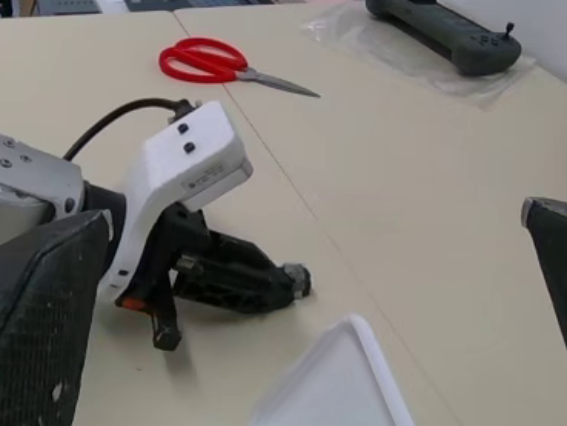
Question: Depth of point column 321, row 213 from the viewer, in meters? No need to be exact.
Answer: about 0.45 meters

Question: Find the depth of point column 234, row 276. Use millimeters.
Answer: about 332 millimeters

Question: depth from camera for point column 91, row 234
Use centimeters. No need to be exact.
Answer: about 9 centimeters

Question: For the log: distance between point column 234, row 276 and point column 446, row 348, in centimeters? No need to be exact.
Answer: about 13 centimeters

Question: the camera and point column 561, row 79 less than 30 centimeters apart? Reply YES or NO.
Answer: NO

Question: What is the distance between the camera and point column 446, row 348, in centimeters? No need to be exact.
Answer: about 36 centimeters

